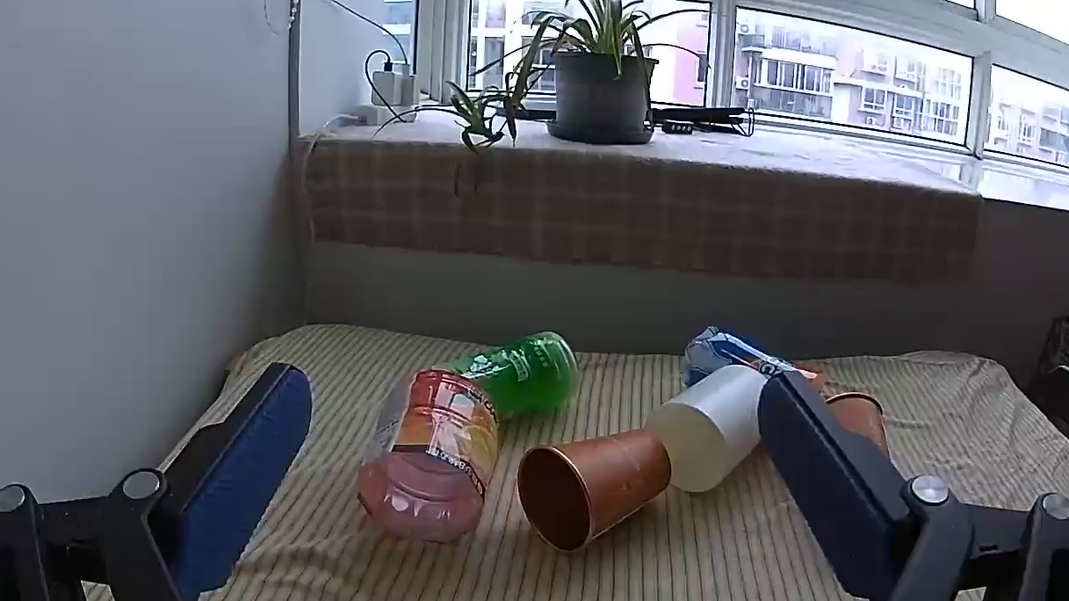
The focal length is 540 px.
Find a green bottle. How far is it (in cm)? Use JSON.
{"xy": [528, 371], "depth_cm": 40.5}
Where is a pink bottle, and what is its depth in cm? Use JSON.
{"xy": [430, 457], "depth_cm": 27.0}
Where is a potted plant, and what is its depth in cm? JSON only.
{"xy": [603, 94], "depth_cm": 65.3}
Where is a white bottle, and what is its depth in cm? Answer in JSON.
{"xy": [706, 437], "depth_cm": 32.3}
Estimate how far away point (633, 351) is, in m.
0.631
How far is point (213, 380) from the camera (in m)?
0.476
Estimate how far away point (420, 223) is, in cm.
61.7
